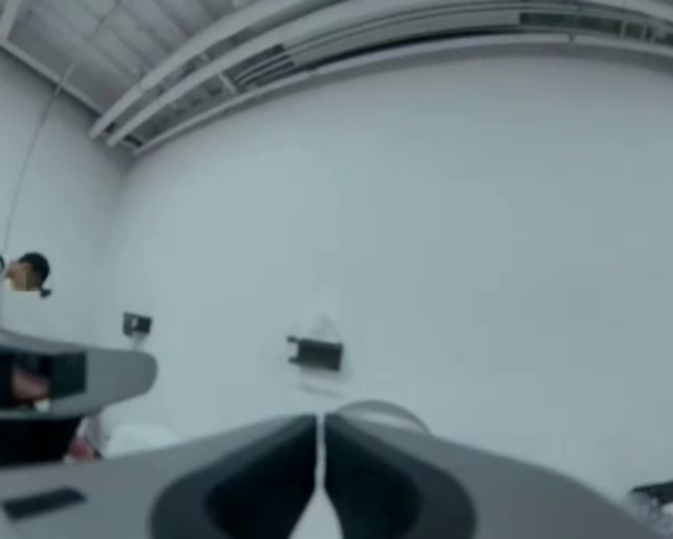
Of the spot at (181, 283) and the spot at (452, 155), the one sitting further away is the spot at (181, 283).
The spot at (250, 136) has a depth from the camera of 144 cm.
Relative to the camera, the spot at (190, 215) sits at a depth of 142 cm.
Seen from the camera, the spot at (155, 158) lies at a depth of 194 cm.
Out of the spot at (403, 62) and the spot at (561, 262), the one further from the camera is the spot at (403, 62).
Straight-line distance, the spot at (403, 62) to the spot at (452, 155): 72 cm.
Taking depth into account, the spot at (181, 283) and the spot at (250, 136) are 94 cm apart.
